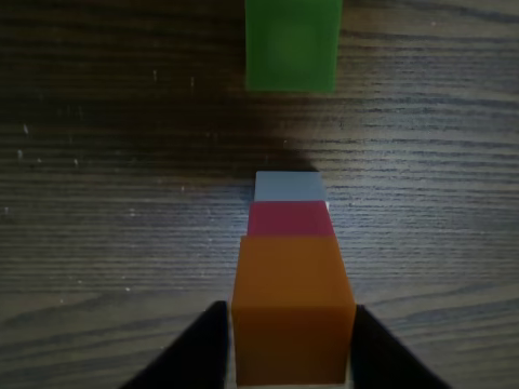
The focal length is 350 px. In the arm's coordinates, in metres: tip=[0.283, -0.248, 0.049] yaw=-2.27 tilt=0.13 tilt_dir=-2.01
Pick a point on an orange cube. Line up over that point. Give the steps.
Orange cube: at (293, 300)
Spot straight below the gripper: (285, 324)
Offset right in the image ≈ 0.002 m
Offset up in the image ≈ 0.018 m
Image right, in the arm's axes = (cos(yaw), sin(yaw)) = (cos(-2.27), sin(-2.27)) = (-0.644, -0.765)
Image up, in the arm's axes = (-sin(yaw), cos(yaw)) = (0.765, -0.644)
Move = offset right × image right + offset up × image up = 0.002 × (-0.644, -0.765) + 0.018 × (0.765, -0.644) = (0.012, -0.013) m
Goal = tip + move = (0.283, -0.248) + (0.012, -0.013) = (0.295, -0.261) m
Distance to move = √(0.012² + (-0.013)²) = 0.018 m
Lined up before the move (within 0.02 m)? 0.018 < 0.02, so yes
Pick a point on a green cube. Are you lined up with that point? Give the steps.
Green cube: at (293, 26)
Spot straight below the gripper: (285, 324)
Offset right in the image ≈ 0.005 m
Offset up in the image ≈ 0.075 m
Image right, in the arm's axes = (cos(yaw), sin(yaw)) = (cos(-2.27), sin(-2.27)) = (-0.644, -0.765)
Image up, in the arm's axes = (-sin(yaw), cos(yaw)) = (0.765, -0.644)
Move = offset right × image right + offset up × image up = 0.005 × (-0.644, -0.765) + 0.075 × (0.765, -0.644) = (0.054, -0.052) m
Goal = tip + move = (0.283, -0.248) + (0.054, -0.052) = (0.337, -0.300) m
Distance to move = √(0.054² + (-0.052)²) = 0.075 m
Lined up (within 0.02 m)? 0.075 ≥ 0.02, so no
